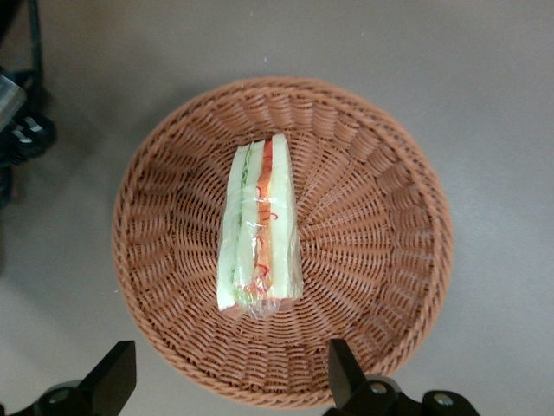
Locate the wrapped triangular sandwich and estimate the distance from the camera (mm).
[258, 235], 237 mm
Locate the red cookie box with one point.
Not in this picture.
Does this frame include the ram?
No.
